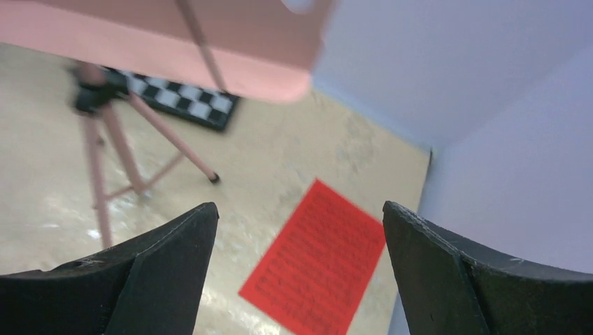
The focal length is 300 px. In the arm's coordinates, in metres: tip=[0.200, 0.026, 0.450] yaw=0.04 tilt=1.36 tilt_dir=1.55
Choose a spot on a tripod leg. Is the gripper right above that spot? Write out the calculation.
Tripod leg: pixel (182, 148)
Spot straight below the gripper: (229, 314)
Error right in the picture ≈ -0.110 m
Error up in the picture ≈ 0.219 m
Picture right, in the arm's axes = (cos(yaw), sin(yaw)) = (cos(0.04), sin(0.04)) = (0.999, 0.040)
Picture up, in the arm's axes = (-sin(yaw), cos(yaw)) = (-0.040, 0.999)
Move = error right · picture right + error up · picture up = -0.110 · (0.999, 0.040) + 0.219 · (-0.040, 0.999) = (-0.119, 0.214) m
Goal = tip + move = (0.200, 0.026) + (-0.119, 0.214) = (0.081, 0.240) m
Distance to move = √((-0.119)² + 0.214²) = 0.245 m
Lined up (within 0.02 m)? 0.245 ≥ 0.02, so no
